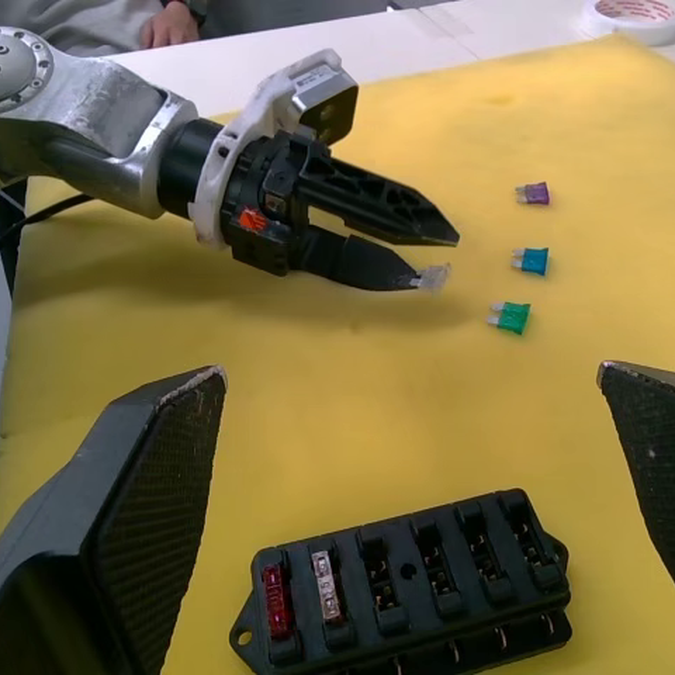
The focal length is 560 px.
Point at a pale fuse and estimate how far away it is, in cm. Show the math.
Location: (325, 585)
Edge pixels: (319, 551), (333, 622)
Size in pixels = sqrt((333 - 319)**2 + (622 - 551)**2) = 72 px
True size ~ 2.0 cm
Depth = focal length * true size / size in pixels = 560 * 2.0 / 72 = 15.6 cm
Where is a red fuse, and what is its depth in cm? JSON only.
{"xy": [277, 599], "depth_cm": 15.6}
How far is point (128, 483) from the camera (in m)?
0.064
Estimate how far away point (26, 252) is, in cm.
31.7
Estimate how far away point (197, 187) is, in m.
0.251
